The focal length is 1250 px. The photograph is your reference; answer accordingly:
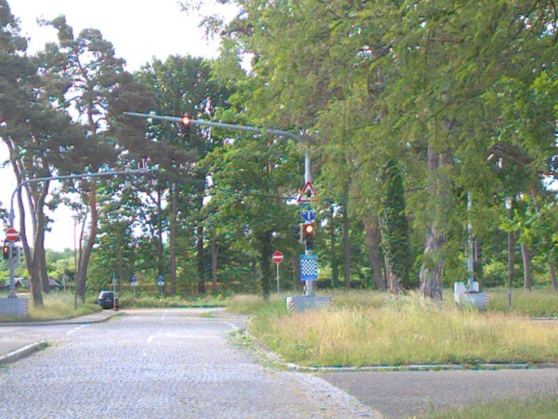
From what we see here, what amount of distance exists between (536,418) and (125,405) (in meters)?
6.20

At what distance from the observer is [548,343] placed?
25.4 meters

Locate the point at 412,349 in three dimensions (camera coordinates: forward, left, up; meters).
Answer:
(24.63, -2.62, -2.62)

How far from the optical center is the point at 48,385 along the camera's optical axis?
19818 millimetres

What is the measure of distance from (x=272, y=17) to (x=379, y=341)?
40.2 ft

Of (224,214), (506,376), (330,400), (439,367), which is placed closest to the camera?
(330,400)

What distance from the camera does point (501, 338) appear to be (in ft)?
83.8

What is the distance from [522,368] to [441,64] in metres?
10.5

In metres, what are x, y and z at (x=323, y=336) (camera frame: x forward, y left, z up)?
(25.99, -0.91, -2.51)

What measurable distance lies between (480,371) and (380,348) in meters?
2.52

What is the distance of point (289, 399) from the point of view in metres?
17.6

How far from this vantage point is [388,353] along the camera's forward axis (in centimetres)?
2443

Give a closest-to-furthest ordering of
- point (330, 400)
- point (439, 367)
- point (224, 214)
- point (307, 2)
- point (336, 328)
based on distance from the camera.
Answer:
point (307, 2), point (330, 400), point (439, 367), point (336, 328), point (224, 214)

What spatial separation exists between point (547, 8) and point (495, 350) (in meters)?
11.7

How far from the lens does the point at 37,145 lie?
66.9 m

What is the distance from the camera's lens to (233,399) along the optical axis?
17069 mm

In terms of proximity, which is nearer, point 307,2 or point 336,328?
point 307,2

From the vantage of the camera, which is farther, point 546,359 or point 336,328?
point 336,328

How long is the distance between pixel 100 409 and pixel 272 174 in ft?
193

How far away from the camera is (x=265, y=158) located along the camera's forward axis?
71.4 meters

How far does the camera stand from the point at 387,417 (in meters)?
15.4

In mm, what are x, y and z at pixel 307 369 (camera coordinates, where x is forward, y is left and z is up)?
(24383, -564, -2983)

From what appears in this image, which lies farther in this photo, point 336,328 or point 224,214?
point 224,214
